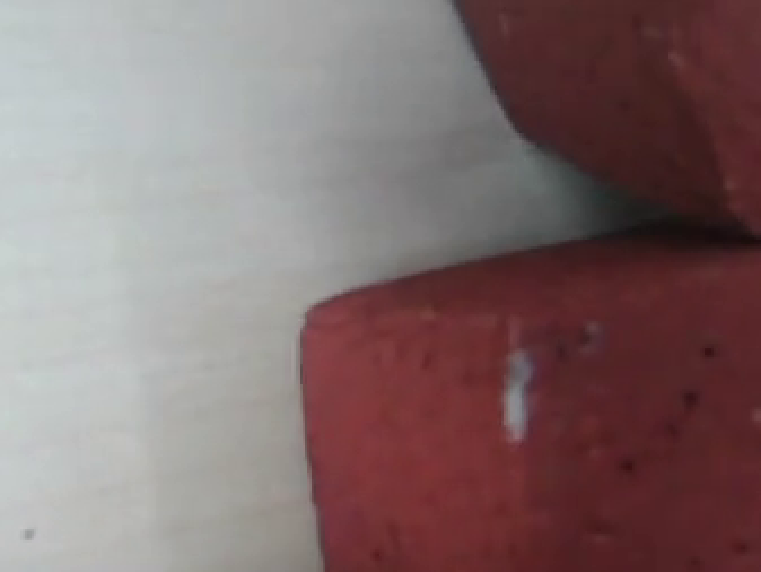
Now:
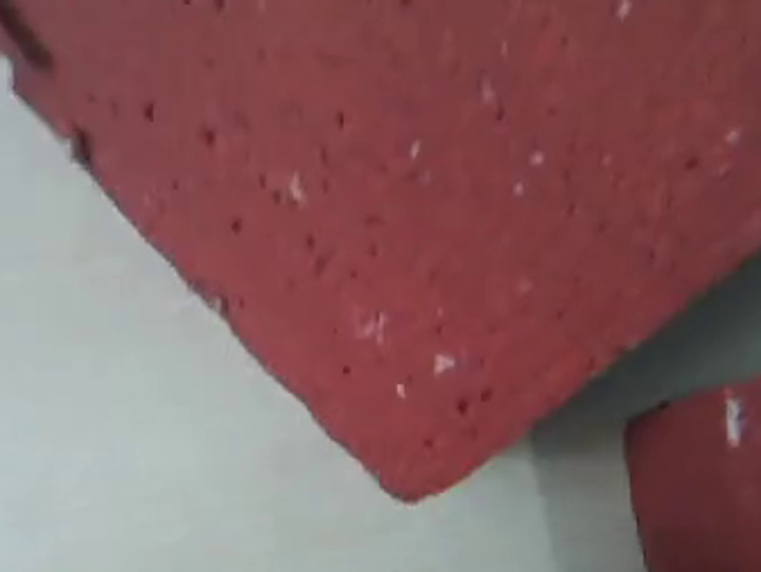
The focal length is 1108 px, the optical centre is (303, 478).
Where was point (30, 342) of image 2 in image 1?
out of view
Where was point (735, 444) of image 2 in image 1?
moved
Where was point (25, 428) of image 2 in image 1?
out of view
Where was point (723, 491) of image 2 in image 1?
moved
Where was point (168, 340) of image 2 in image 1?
out of view
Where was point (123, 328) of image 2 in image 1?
out of view
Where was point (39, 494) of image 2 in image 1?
out of view
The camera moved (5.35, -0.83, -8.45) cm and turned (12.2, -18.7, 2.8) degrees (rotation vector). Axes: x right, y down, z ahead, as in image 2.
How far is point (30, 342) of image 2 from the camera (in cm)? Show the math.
In image 1: out of view, so can't triangulate
Depth by eye ≈ 21.0 cm
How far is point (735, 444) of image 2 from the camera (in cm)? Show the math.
In image 1: it moved, so can't triangulate
Depth by eye ≈ 16.7 cm
